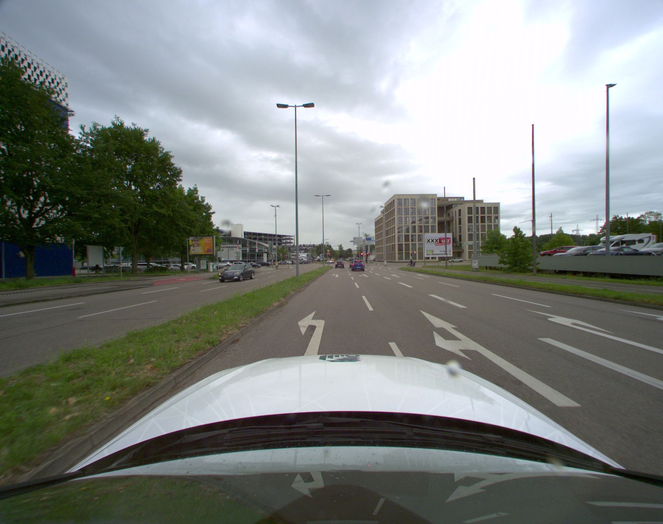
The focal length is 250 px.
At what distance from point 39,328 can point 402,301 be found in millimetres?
9929

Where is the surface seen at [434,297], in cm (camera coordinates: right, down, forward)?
(385, 145, 970)

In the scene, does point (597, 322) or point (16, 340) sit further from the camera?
point (597, 322)

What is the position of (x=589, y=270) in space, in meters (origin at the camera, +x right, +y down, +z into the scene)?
(20.51, 0.79, 20.10)

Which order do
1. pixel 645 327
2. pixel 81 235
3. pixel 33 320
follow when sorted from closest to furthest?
pixel 645 327 < pixel 33 320 < pixel 81 235

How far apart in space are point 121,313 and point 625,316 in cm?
1427

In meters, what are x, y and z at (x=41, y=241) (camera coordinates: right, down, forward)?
(-25.28, -1.65, 21.26)

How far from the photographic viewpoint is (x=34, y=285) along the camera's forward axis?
16.8 m

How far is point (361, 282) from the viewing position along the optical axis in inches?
676

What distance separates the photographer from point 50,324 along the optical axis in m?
6.35

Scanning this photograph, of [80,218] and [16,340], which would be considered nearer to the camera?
[16,340]

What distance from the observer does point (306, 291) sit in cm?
1210

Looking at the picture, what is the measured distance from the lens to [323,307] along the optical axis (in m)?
7.98

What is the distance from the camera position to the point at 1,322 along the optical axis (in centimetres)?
692

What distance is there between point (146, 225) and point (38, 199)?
16.6 meters

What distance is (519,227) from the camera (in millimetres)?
22083

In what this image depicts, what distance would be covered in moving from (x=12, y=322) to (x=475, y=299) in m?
14.4

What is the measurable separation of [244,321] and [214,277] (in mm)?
24127

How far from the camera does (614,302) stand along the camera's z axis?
8.42m

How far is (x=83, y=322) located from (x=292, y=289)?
6.73 metres

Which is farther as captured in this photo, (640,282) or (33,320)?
(640,282)

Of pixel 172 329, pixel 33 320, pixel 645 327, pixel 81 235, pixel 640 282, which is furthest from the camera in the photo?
pixel 81 235

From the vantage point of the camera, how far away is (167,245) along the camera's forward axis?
39193mm
